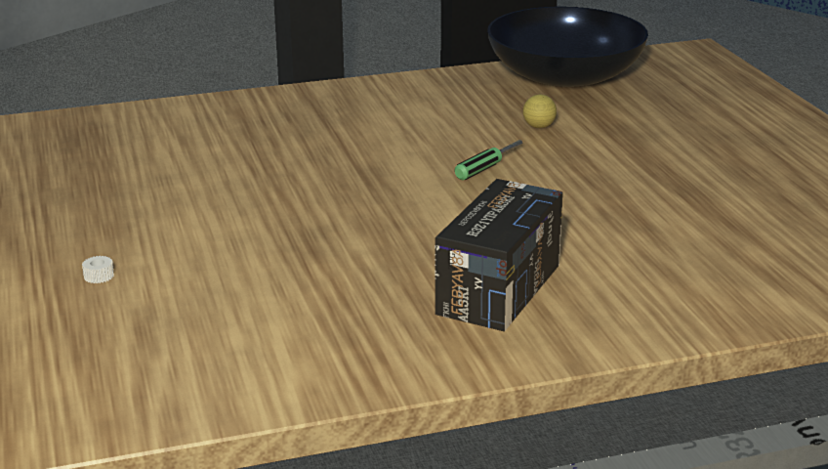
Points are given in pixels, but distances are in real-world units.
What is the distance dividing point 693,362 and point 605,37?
71.0 cm

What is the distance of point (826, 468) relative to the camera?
2.195ft

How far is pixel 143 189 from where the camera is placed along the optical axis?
4.424 feet

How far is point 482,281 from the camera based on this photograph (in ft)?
3.556

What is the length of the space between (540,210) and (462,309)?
0.360 ft

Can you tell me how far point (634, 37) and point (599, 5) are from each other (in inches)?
127.21

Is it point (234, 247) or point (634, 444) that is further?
point (634, 444)

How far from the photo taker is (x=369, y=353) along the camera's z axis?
1.068 meters

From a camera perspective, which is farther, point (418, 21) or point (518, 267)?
point (418, 21)

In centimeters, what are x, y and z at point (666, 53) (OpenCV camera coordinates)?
(32.7, -23.5, 170.6)

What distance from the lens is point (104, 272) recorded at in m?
1.172

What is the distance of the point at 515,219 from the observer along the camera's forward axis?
1113 mm

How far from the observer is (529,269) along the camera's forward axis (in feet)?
3.680

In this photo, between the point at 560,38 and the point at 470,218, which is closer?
the point at 470,218

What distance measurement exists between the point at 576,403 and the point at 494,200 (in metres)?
0.200

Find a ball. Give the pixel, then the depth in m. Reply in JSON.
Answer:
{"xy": [539, 110], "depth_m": 1.461}

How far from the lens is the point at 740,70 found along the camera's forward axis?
5.402 ft

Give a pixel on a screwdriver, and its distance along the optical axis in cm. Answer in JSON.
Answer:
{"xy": [482, 161], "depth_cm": 137.1}

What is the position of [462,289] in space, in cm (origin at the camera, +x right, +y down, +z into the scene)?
(4.0, 4.6, 109.6)
